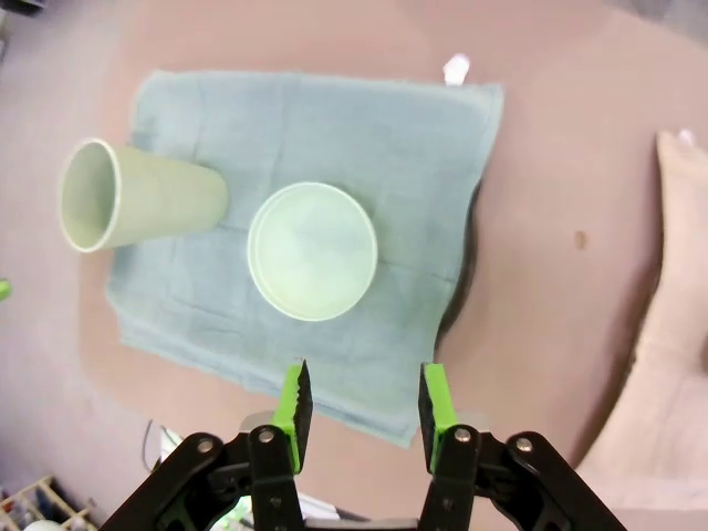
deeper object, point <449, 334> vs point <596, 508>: point <449, 334>
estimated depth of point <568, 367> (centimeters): 33
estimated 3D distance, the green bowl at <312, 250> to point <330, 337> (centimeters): 9
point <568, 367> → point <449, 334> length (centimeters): 12
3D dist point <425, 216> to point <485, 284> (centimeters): 8
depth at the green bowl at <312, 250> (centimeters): 33
